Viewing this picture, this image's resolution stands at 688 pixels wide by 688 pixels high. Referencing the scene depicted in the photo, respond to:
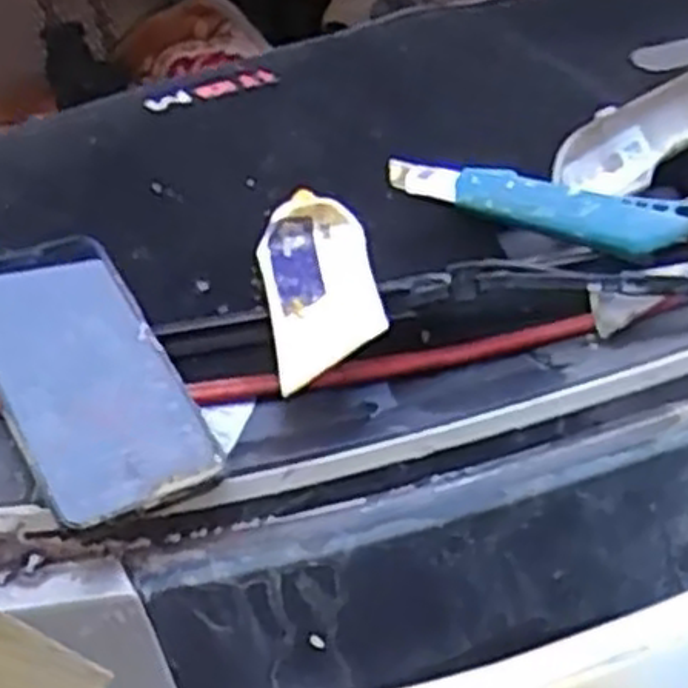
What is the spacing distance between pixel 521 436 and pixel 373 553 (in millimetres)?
97

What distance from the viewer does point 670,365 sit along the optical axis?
20.62 inches

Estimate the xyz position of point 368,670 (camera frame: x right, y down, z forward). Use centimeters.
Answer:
(1.1, 15.2, 45.9)

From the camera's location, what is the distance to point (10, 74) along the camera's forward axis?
137.6 cm

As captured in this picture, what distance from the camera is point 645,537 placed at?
495 millimetres

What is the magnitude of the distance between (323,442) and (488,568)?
3.93 inches

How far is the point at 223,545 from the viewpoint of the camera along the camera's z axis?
0.457 m

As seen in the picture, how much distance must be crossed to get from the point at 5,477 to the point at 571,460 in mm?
269

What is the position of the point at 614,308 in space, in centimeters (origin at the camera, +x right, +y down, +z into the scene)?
(14.7, -1.9, 54.6)

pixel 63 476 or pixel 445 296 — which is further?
pixel 445 296

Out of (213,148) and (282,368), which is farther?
(213,148)

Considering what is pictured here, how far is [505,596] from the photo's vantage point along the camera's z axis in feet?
1.562

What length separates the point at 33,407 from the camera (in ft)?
1.509

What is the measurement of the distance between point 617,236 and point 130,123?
327 millimetres

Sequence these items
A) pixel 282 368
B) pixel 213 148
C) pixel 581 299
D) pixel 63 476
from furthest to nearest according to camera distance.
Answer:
1. pixel 213 148
2. pixel 581 299
3. pixel 282 368
4. pixel 63 476

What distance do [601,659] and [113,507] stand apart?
24.4 cm

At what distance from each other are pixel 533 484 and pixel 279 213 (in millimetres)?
200

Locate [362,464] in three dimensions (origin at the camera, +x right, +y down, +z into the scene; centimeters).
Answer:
(0.9, 5.7, 47.6)

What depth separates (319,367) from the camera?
474 millimetres

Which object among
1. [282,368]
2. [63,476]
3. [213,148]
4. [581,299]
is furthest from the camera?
[213,148]

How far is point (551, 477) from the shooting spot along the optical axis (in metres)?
0.490

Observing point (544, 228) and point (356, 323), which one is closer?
point (356, 323)

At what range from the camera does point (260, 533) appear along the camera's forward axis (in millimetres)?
462
